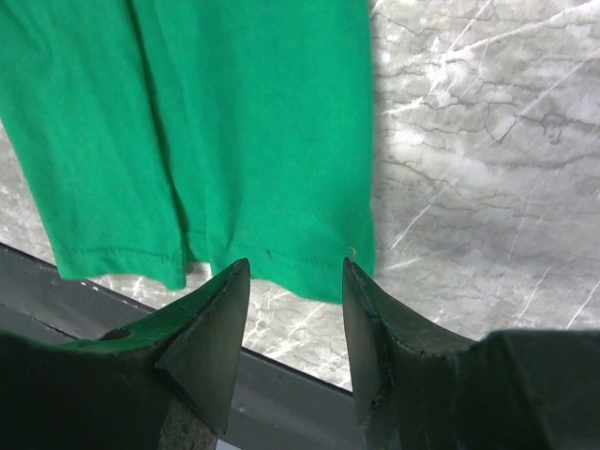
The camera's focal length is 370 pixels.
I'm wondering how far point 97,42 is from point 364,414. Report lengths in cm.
20.9 cm
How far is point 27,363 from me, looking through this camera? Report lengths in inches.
1.5 in
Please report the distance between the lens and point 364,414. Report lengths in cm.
9.0 cm
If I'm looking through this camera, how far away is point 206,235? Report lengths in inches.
8.8 in
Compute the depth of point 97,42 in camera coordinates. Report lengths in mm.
187 mm
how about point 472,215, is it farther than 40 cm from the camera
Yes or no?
No
